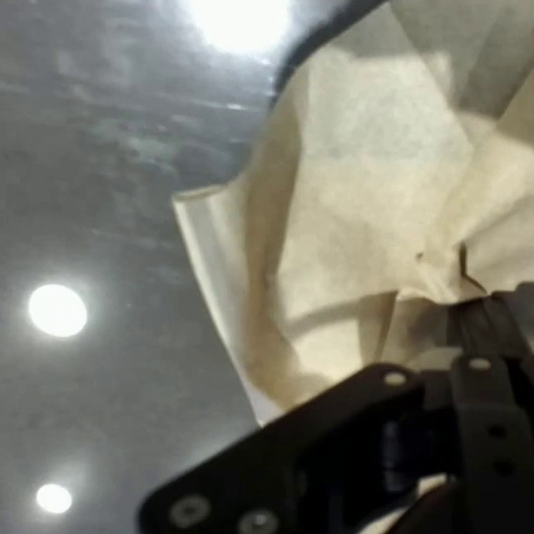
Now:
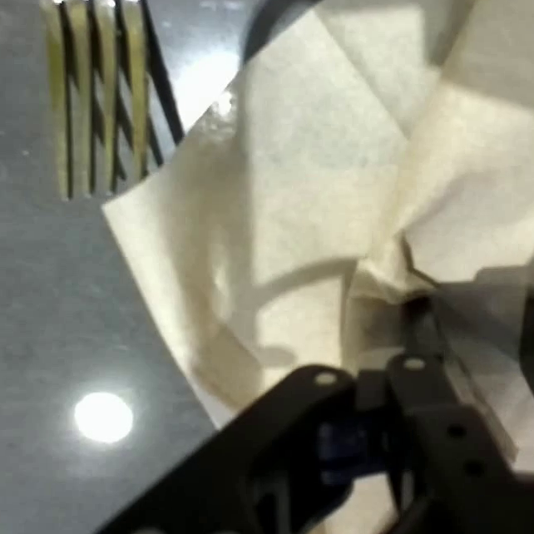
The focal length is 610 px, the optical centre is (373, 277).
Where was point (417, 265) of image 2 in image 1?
moved
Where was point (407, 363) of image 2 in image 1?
on the gripper
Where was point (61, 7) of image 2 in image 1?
out of view
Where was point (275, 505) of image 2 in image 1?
on the gripper
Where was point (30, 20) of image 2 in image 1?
out of view
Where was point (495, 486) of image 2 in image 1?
on the gripper
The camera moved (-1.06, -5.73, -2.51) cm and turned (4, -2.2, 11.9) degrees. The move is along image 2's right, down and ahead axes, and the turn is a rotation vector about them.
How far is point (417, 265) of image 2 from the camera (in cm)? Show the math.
Match in image 1: it moved, so can't triangulate
Depth by eye ≈ 16.2 cm
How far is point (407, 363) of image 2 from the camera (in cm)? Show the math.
Match in image 1: it moves with the camera, so can't triangulate
Depth by eye ≈ 12.8 cm
